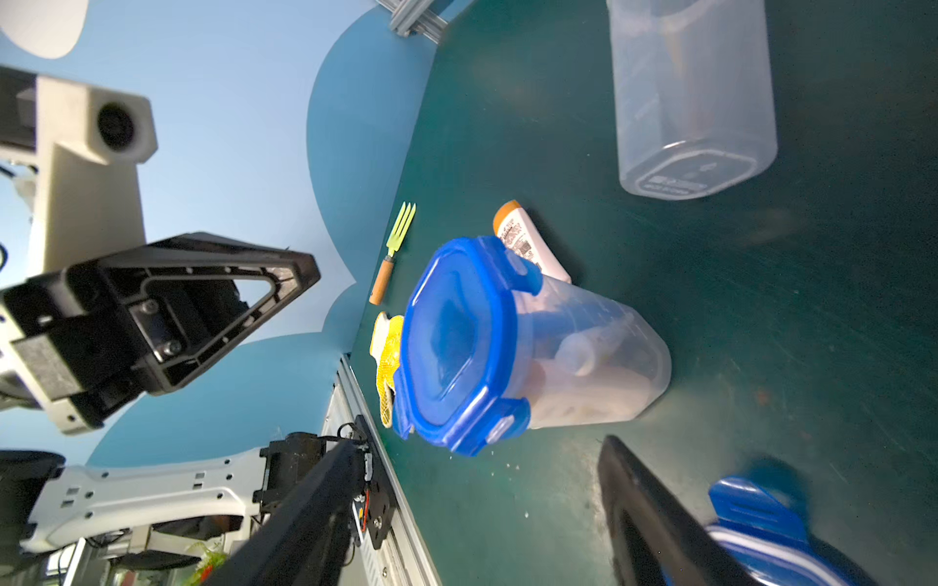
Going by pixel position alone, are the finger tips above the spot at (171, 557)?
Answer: yes
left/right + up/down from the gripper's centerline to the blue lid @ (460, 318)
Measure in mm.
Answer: left by 5; up by 9
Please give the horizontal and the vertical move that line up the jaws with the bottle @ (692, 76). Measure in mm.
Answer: right by 111; up by 97
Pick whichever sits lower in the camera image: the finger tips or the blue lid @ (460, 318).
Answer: the finger tips
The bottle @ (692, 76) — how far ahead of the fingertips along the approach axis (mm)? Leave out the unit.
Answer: 129
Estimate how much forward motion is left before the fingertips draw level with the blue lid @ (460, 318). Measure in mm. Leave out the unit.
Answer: 56
